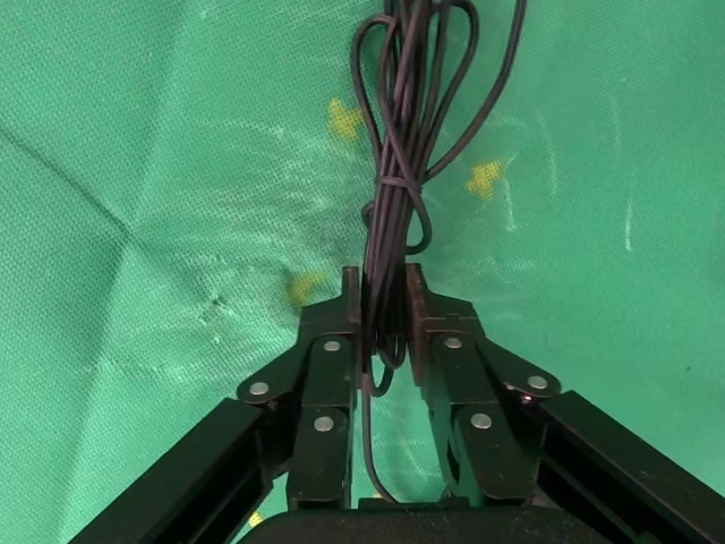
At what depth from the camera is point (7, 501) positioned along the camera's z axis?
15.4 centimetres

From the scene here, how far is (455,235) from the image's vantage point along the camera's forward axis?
6.99 inches

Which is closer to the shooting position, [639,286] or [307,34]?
[307,34]

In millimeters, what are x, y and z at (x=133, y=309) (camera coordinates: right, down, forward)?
(-72, 12, 152)

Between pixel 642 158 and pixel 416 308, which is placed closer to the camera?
pixel 416 308

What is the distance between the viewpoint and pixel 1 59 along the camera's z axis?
0.421 feet

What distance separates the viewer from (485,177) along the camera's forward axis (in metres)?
0.176

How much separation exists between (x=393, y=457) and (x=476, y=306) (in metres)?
0.067

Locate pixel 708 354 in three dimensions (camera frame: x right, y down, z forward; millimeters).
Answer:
(158, 38, 226)

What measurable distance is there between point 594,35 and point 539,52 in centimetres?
2.3

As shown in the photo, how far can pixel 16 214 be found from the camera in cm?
13.7

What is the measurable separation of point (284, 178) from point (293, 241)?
2.1cm

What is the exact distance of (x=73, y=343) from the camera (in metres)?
0.149

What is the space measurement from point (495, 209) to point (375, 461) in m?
0.105

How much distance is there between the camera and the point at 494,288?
7.36 inches

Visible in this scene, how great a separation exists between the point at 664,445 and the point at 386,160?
20.0 centimetres

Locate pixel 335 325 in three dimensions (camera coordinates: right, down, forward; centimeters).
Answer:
(-0.7, 1.3, 12.3)

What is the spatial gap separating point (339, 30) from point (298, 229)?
0.204 ft

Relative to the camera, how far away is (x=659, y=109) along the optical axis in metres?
0.190

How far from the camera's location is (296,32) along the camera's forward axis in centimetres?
14.7
